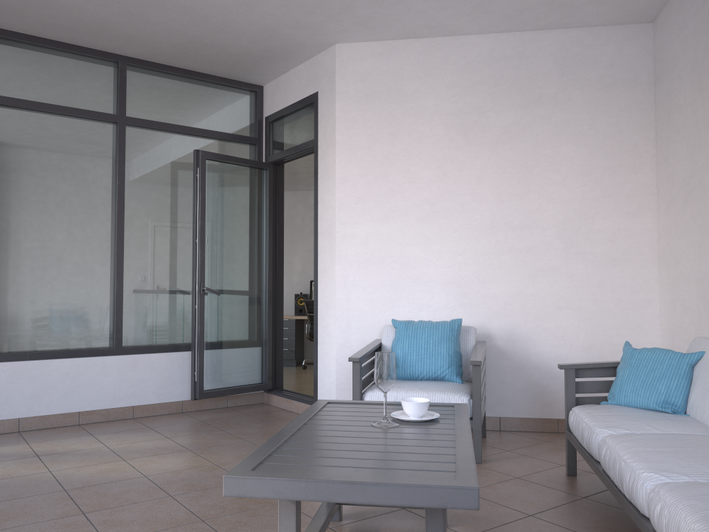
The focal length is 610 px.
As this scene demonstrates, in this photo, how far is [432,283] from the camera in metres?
4.52

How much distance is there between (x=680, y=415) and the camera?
2885 mm

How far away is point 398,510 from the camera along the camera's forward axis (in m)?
2.79

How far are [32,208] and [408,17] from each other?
306cm

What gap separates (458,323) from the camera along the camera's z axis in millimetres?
4108

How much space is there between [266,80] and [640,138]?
3150mm

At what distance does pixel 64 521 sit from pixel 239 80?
157 inches

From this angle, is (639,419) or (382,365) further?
(639,419)

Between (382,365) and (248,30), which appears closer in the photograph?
(382,365)

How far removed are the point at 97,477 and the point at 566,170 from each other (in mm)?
3598

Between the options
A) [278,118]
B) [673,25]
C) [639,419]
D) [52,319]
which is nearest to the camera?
[639,419]

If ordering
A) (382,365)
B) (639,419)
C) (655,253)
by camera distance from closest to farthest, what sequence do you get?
(382,365), (639,419), (655,253)

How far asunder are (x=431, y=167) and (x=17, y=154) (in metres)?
3.03

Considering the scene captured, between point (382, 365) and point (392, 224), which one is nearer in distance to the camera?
point (382, 365)

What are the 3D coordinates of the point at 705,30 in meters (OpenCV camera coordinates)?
(1.98, -1.33, 3.47)

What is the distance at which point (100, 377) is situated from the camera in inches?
186

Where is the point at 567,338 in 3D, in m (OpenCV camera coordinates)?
(1.51, 0.51, 4.35)

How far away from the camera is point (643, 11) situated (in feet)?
13.7

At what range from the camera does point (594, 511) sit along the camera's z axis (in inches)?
109

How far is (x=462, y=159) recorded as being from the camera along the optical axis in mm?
4528

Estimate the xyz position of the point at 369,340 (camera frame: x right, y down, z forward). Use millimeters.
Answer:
(111, 555, 4578)

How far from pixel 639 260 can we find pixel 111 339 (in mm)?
3989

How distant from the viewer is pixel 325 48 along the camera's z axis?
15.8ft
